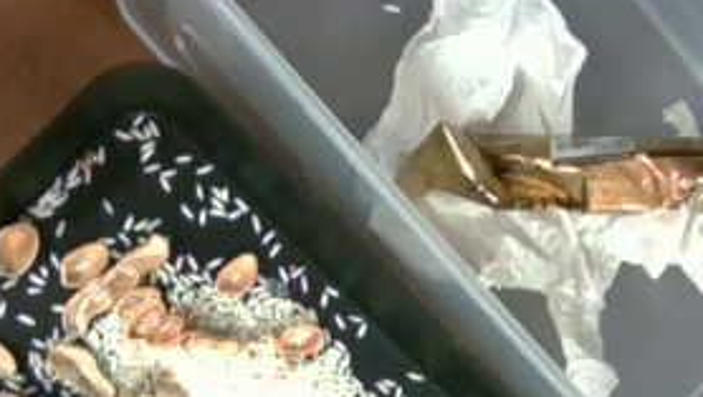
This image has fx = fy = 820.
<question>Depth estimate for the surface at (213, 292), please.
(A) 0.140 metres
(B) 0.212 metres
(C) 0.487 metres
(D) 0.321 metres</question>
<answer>D</answer>
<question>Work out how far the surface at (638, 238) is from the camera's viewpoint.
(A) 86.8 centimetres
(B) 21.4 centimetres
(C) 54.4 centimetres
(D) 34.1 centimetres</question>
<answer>D</answer>
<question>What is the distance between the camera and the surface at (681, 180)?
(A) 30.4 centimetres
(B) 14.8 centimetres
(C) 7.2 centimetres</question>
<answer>A</answer>
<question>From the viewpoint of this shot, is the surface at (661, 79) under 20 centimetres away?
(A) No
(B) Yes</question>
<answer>A</answer>
